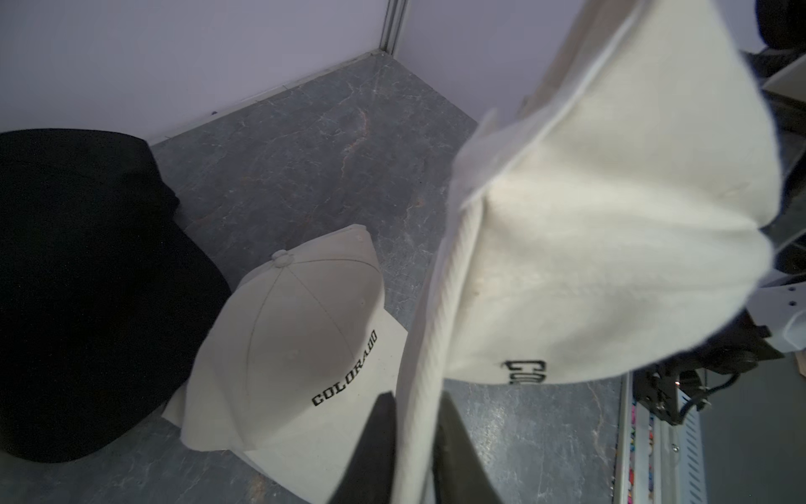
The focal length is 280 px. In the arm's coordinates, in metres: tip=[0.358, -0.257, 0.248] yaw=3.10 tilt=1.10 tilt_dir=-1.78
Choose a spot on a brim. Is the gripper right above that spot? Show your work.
Brim: at (96, 389)
Spot straight below the gripper: (406, 408)
Offset right in the image ≈ -0.187 m
Offset up in the image ≈ 0.027 m
Image right, in the arm's axes = (cos(yaw), sin(yaw)) = (cos(3.10), sin(3.10)) = (-0.999, 0.042)
Image up, in the arm's axes = (-sin(yaw), cos(yaw)) = (-0.042, -0.999)
Move = offset right × image right + offset up × image up = -0.187 × (-0.999, 0.042) + 0.027 × (-0.042, -0.999) = (0.186, -0.035) m
New position = tip + move = (0.358, -0.257) + (0.186, -0.035) = (0.544, -0.292) m
Distance to move = √(0.186² + (-0.035)²) = 0.189 m
Lined up (within 0.02 m)? 0.189 ≥ 0.02, so no
